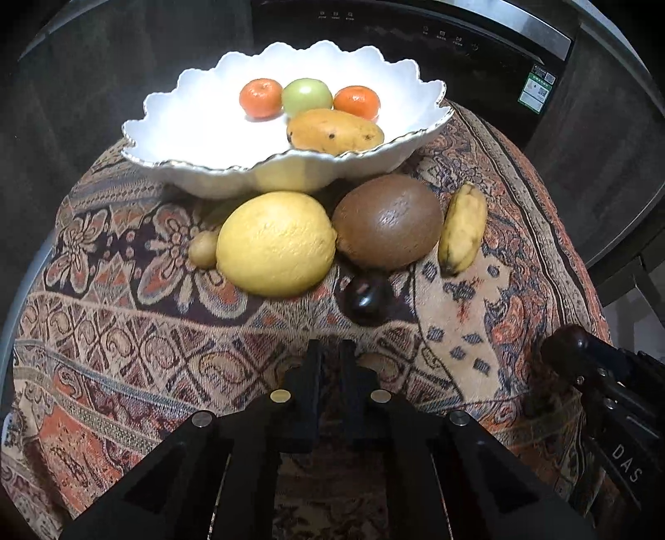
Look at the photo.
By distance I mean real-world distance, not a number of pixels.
point (379, 94) / point (211, 286) distance ... 25.3 cm
est. distance point (448, 317) to point (280, 310) ... 9.7 cm
camera range to point (356, 73) ... 22.5 cm
point (356, 73) → point (134, 376) length ... 35.6 cm
proximity winner point (134, 376) vs point (488, 198) ... point (134, 376)
more distant: point (280, 310) or point (379, 94) ... point (379, 94)
point (211, 286) depth value ... 14.5 cm
